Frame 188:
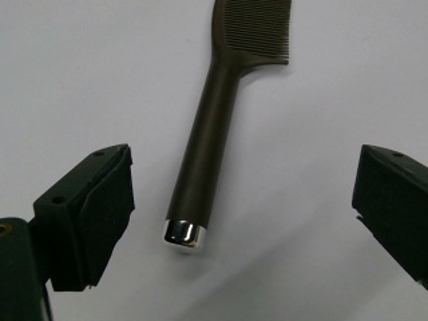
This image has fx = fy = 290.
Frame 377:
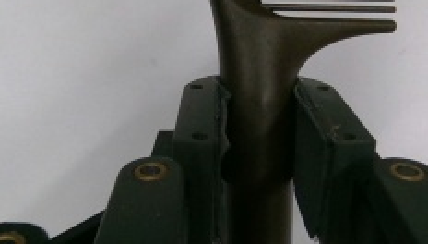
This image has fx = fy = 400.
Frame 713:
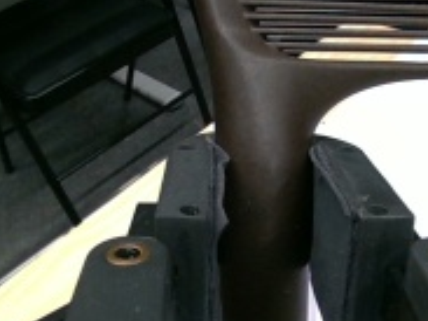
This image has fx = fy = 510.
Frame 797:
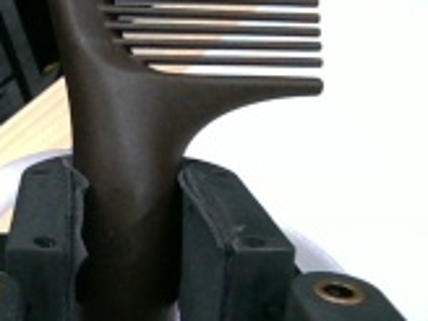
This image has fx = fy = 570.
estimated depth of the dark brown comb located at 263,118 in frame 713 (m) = 0.099
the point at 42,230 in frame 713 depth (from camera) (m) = 1.287
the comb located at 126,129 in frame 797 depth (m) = 0.099
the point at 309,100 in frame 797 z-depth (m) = 0.374
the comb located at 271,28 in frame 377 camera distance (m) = 0.096
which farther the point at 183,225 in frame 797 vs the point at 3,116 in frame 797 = point at 3,116 in frame 797
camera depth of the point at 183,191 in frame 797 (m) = 0.099
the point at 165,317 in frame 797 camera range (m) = 0.102
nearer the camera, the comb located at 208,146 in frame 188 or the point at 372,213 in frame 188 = point at 372,213 in frame 188
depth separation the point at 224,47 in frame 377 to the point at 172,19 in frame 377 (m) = 0.081
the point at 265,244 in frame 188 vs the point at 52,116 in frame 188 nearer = point at 265,244 in frame 188
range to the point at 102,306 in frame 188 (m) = 0.129
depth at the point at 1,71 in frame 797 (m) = 1.521
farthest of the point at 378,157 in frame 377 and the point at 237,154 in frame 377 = point at 237,154 in frame 377
